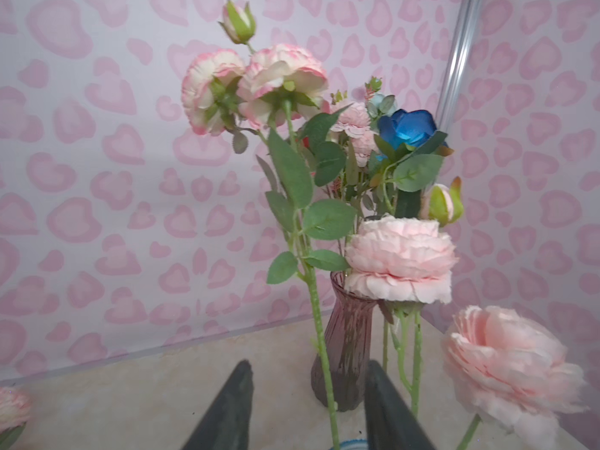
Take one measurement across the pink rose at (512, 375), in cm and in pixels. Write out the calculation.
Real span: about 6.1 cm
Edge pixels: (489, 416), (541, 325)
Span in pixels = sqrt((541 - 489)^2 + (416 - 325)^2) = 105 px
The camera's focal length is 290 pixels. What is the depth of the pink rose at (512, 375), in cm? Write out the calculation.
Depth = focal length * real span / span in pixels = 290 * 6.1 / 105 = 16.8 cm
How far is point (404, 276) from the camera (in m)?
0.175
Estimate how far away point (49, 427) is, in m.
0.404
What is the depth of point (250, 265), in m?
0.637
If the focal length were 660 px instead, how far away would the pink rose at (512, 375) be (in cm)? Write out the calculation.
Depth = focal length * real span / span in pixels = 660 * 6.1 / 105 = 38.3 cm
